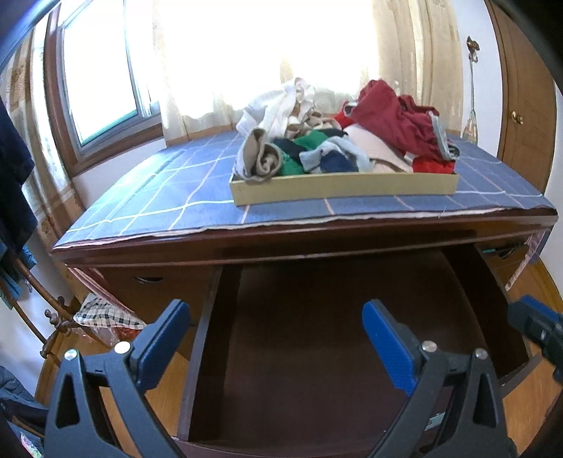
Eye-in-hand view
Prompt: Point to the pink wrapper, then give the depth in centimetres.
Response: can't see any pink wrapper

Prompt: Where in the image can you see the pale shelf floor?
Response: not visible

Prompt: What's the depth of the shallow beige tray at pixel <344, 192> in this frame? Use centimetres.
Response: 23.5

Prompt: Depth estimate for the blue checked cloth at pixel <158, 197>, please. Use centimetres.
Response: 32.0

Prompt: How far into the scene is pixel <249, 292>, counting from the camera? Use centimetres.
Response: 33.7

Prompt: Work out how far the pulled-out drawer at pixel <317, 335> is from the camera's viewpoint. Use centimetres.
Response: 26.9

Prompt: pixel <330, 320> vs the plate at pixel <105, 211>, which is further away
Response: no plate visible

